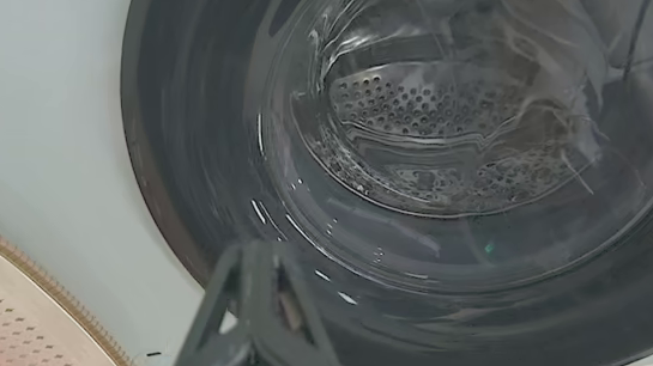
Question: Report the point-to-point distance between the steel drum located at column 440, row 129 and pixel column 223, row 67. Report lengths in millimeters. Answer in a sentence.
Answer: The actual distance between the steel drum located at column 440, row 129 and pixel column 223, row 67 is close to 187 millimeters.

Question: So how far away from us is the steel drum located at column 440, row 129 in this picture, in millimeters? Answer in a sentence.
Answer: The distance between the lens and the steel drum located at column 440, row 129 is 497 millimeters.

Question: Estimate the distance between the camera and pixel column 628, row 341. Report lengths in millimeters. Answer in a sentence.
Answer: Looking through the camera, pixel column 628, row 341 is about 495 millimeters away.

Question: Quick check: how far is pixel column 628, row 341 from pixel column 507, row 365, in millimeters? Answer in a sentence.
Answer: Between pixel column 628, row 341 and pixel column 507, row 365, the distance is 97 millimeters.

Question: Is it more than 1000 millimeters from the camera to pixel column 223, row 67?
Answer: No.

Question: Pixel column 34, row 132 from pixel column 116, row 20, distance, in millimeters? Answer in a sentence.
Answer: Taking depth into account, pixel column 34, row 132 and pixel column 116, row 20 are 133 millimeters apart.

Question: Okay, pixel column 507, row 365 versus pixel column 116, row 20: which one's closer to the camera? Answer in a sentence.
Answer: Of pixel column 507, row 365 and pixel column 116, row 20, nearest the camera position is pixel column 116, row 20.

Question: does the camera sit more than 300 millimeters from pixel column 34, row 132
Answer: Yes.

